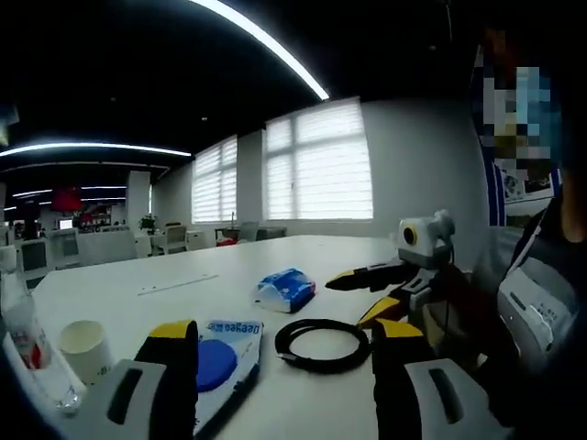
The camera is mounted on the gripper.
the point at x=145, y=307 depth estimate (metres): 0.3
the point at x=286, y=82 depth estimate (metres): 2.1
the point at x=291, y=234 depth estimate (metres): 2.9
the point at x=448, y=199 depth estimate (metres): 1.6
